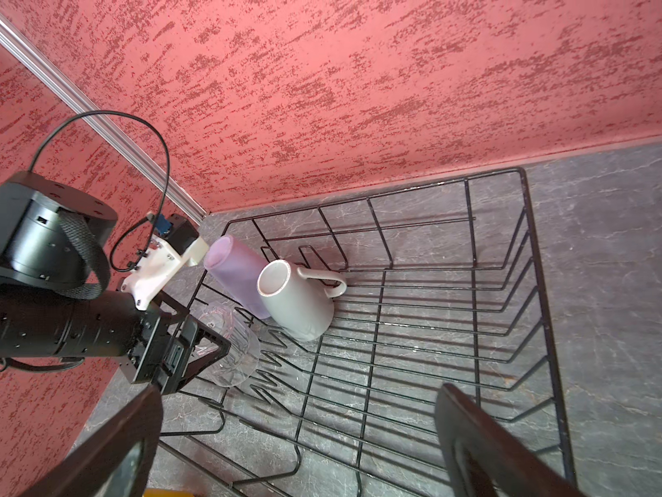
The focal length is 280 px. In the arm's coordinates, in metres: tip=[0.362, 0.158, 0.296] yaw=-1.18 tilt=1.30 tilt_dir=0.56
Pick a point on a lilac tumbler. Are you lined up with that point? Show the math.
Lilac tumbler: at (234, 264)
Going straight down, the gripper lands at: (449, 496)
Error right in the picture ≈ -0.184 m
Error up in the picture ≈ 0.238 m
Picture right, in the arm's axes = (cos(yaw), sin(yaw)) = (cos(-1.18), sin(-1.18)) = (0.381, -0.925)
Picture up, in the arm's axes = (-sin(yaw), cos(yaw)) = (0.925, 0.381)
Move = error right · picture right + error up · picture up = -0.184 · (0.381, -0.925) + 0.238 · (0.925, 0.381) = (0.150, 0.261) m
Goal = tip + move = (0.362, 0.158) + (0.150, 0.261) = (0.512, 0.419) m
Length of the move = √(0.150² + 0.261²) = 0.301 m
Lined up (within 0.02 m)? 0.301 ≥ 0.02, so no
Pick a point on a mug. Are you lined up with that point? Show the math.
Mug: at (297, 300)
Going straight down, the gripper lands at: (449, 496)
Error right in the picture ≈ -0.100 m
Error up in the picture ≈ 0.174 m
Picture right, in the arm's axes = (cos(yaw), sin(yaw)) = (cos(-1.18), sin(-1.18)) = (0.381, -0.925)
Picture up, in the arm's axes = (-sin(yaw), cos(yaw)) = (0.925, 0.381)
Move = error right · picture right + error up · picture up = -0.100 · (0.381, -0.925) + 0.174 · (0.925, 0.381) = (0.123, 0.159) m
Goal = tip + move = (0.362, 0.158) + (0.123, 0.159) = (0.485, 0.317) m
Length of the move = √(0.123² + 0.159²) = 0.201 m
Lined up (within 0.02 m)? 0.201 ≥ 0.02, so no
